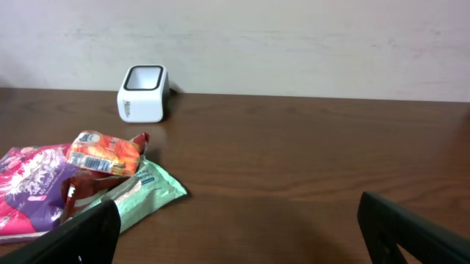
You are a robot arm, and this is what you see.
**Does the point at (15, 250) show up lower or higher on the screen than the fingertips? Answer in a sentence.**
In the picture, the point at (15, 250) appears lower than the fingertips.

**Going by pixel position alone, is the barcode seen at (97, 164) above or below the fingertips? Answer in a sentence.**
In the frame, the barcode seen at (97, 164) is above the fingertips.

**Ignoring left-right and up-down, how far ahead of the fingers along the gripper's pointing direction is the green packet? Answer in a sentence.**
The forward distance from the fingertips along the gripper's axis to the green packet is 15.0 cm.

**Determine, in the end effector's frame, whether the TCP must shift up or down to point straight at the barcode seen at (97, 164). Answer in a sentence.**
In gripper coordinates, the vertical direction toward the barcode seen at (97, 164) is down.

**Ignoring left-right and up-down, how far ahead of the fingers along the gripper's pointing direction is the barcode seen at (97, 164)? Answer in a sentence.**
The forward distance from the fingertips along the gripper's axis to the barcode seen at (97, 164) is 14.7 cm.

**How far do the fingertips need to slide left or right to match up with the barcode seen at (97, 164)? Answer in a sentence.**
The sideways correction needed to align the end effector with the barcode seen at (97, 164) is 14.9 cm to the left.

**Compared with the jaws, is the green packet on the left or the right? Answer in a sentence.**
To line up with the green packet, the gripper must shift left.

